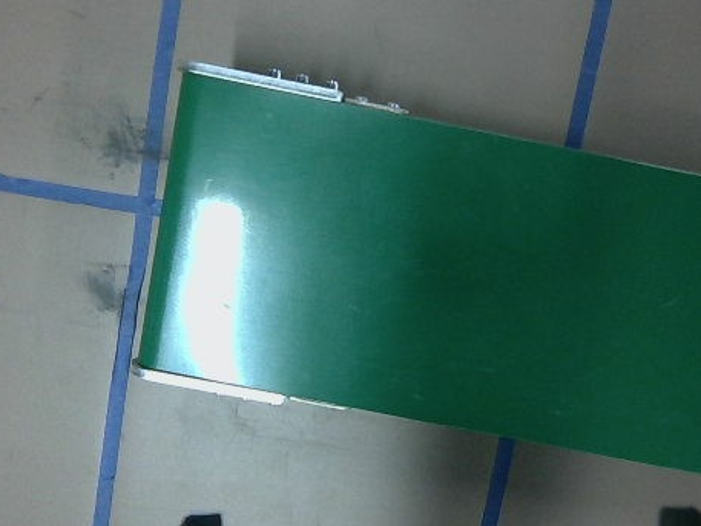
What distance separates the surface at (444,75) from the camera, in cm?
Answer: 40.9 cm from the camera.
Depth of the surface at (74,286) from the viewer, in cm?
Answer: The surface at (74,286) sits about 43.7 cm away.
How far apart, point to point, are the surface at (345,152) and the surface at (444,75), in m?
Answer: It's about 0.098 m.
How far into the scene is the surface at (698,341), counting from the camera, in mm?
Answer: 353 mm from the camera.
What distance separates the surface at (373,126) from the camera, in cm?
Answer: Depth: 34.9 cm.
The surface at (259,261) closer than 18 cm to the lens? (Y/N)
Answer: N
